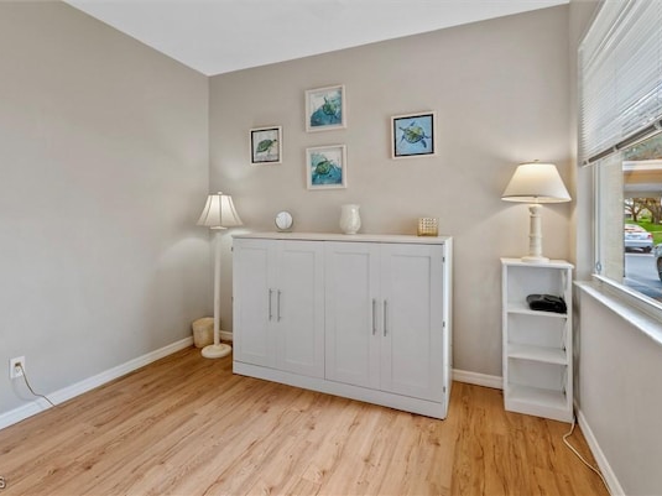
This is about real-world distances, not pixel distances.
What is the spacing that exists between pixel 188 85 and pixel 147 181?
1039 millimetres

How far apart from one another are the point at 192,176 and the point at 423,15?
2.31 metres

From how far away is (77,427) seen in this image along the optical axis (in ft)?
6.66

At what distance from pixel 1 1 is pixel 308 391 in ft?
9.79

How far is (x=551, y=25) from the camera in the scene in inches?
92.8

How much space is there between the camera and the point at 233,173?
341 centimetres

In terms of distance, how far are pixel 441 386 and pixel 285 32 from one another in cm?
268

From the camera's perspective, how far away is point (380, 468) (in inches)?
68.5

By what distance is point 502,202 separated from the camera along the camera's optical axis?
2508 mm

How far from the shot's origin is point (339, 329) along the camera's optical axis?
2.44 m

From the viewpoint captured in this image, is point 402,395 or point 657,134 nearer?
point 657,134

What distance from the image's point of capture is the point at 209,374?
2.76 meters

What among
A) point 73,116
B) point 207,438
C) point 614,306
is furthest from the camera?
point 73,116

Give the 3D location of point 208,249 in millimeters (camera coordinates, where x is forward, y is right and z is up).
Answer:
(3534, -1230, -12)

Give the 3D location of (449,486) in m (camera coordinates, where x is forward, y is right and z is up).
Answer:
(1.62, 0.53, -1.08)

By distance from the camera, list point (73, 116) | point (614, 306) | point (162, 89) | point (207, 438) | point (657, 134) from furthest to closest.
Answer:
point (162, 89), point (73, 116), point (207, 438), point (614, 306), point (657, 134)

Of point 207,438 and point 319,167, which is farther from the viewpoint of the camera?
point 319,167

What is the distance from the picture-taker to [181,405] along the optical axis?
2.30m

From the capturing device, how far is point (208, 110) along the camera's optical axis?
3.48 meters

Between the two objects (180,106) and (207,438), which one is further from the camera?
(180,106)

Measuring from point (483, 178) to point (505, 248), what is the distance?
51 cm

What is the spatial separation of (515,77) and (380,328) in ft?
6.30

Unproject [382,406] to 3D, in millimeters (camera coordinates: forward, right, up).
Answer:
(2313, 333, -1023)
